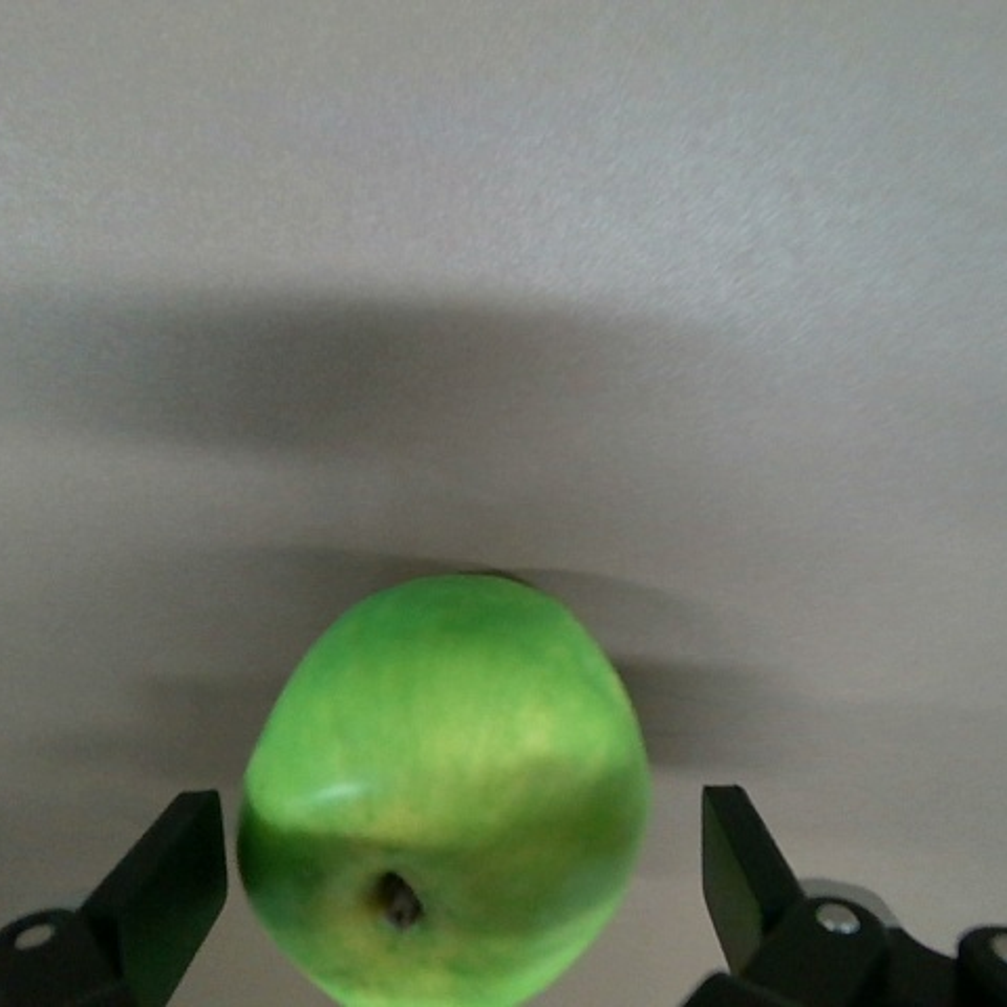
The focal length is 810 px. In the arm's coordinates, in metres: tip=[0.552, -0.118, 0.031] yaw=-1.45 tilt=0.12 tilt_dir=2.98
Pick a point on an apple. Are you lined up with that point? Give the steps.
Apple: pixel (450, 791)
Spot straight below the gripper: (463, 802)
Error right in the image ≈ 0.002 m
Error up in the image ≈ 0.023 m
Image right, in the arm's axes = (cos(yaw), sin(yaw)) = (cos(-1.45), sin(-1.45)) = (0.121, -0.993)
Image up, in the arm's axes = (-sin(yaw), cos(yaw)) = (0.993, 0.121)
Move = error right × image right + error up × image up = 0.002 × (0.121, -0.993) + 0.023 × (0.993, 0.121) = (0.023, 0.001) m
New position = tip + move = (0.552, -0.118) + (0.023, 0.001) = (0.575, -0.117) m
Distance to move = √(0.023² + 0.001²) = 0.023 m
Lined up (within 0.02 m)? 0.023 ≥ 0.02, so no
